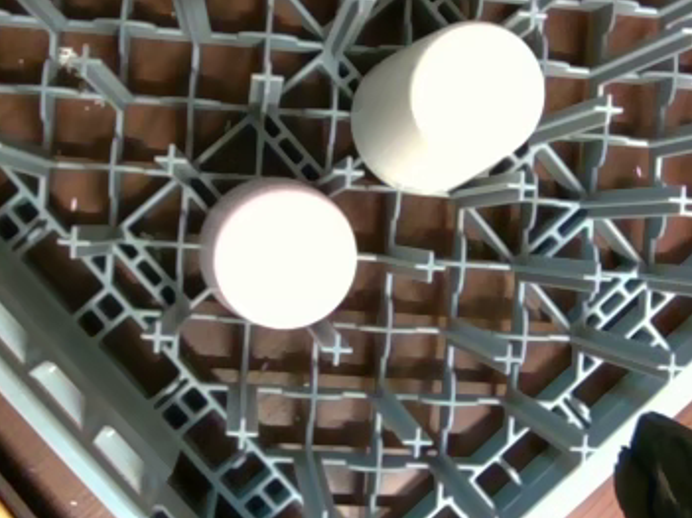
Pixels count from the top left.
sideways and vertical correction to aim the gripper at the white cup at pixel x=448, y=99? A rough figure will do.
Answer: Right by 60 mm, up by 16 mm.
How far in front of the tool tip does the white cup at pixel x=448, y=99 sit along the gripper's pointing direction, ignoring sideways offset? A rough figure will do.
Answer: 187 mm.
